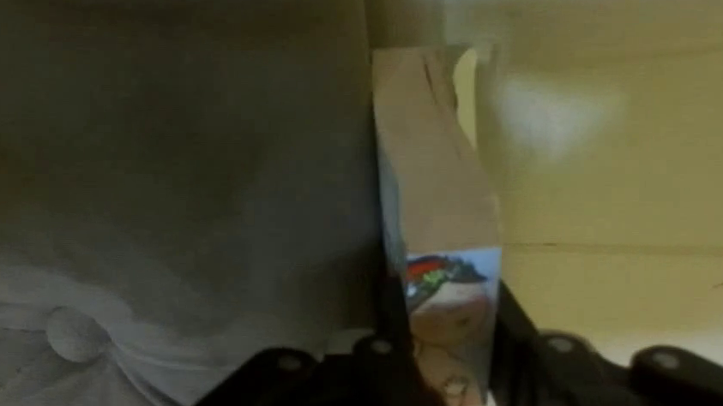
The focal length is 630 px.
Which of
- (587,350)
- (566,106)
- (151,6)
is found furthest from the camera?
(566,106)

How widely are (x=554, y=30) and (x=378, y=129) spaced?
0.135 metres

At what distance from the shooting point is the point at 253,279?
175 mm

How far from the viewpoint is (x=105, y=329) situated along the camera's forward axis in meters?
0.191

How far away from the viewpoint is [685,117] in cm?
26.5

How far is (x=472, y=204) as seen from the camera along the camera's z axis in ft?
0.471

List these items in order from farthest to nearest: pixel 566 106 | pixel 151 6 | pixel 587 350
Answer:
pixel 566 106, pixel 151 6, pixel 587 350

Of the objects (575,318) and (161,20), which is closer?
(161,20)

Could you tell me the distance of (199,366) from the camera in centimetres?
18.4

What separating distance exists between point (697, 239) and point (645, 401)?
183 millimetres

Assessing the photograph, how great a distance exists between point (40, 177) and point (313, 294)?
0.274ft

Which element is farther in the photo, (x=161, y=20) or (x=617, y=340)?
(x=617, y=340)

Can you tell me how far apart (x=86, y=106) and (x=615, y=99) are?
0.207m

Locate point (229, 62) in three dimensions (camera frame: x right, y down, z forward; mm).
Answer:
(-36, -38, 170)

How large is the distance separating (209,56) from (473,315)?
9.6cm

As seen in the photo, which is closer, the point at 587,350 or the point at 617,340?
the point at 587,350

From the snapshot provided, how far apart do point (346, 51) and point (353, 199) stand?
0.144ft

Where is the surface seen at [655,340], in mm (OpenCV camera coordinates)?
(133, 63, 291)

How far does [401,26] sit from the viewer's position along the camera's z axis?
285mm

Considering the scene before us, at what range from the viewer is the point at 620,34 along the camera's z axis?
264mm

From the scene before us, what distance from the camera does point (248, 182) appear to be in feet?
0.566

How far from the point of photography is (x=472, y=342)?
0.144 metres

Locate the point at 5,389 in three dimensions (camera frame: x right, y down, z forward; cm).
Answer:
(-11.9, 6.2, 20.0)
